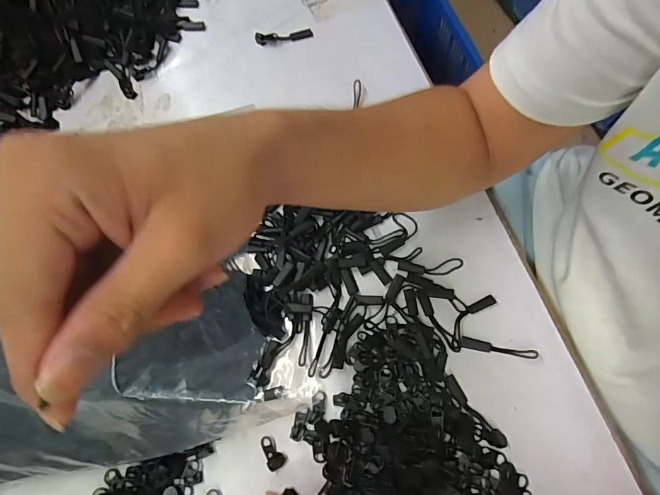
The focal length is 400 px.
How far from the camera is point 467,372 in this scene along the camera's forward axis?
0.320 metres

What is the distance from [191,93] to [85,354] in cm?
38.2

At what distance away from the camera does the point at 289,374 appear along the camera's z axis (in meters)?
0.340

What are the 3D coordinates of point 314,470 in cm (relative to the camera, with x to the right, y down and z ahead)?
(-1.1, 17.4, 31.5)

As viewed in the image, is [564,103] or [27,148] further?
[564,103]

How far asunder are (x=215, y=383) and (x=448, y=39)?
104.6 cm

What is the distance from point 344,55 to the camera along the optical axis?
436 mm

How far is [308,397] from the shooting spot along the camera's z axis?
13.08 inches

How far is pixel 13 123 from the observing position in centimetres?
43.5

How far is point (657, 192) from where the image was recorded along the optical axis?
0.262m

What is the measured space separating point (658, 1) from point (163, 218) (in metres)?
0.240

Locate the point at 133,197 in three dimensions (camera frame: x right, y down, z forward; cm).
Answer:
(-6.0, -1.5, 13.0)

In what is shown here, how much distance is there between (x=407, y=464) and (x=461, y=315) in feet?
0.405

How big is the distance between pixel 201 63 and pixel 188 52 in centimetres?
2.0

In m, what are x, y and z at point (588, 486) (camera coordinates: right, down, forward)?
(0.192, 0.177, 0.283)

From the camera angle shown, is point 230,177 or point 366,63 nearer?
point 230,177

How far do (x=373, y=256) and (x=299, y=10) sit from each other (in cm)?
29.6

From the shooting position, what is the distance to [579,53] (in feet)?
0.692

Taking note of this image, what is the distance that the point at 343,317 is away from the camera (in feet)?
1.125

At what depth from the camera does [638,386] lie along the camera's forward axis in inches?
13.15

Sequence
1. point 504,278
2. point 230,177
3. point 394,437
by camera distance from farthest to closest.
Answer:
point 504,278 → point 394,437 → point 230,177

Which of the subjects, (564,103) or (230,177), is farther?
(564,103)

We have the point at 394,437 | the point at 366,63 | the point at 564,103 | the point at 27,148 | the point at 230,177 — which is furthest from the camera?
the point at 366,63
